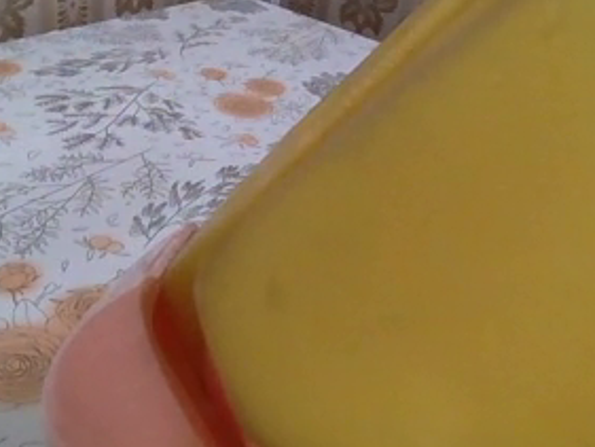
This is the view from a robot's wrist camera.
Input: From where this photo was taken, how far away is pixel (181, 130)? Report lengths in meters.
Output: 0.509m
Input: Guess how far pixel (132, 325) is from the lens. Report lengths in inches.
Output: 2.5in
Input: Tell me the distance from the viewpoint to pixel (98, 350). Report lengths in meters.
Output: 0.063m
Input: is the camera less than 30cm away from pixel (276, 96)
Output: no
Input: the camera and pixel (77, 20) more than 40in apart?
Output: no
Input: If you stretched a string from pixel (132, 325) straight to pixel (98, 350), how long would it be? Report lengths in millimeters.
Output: 3mm
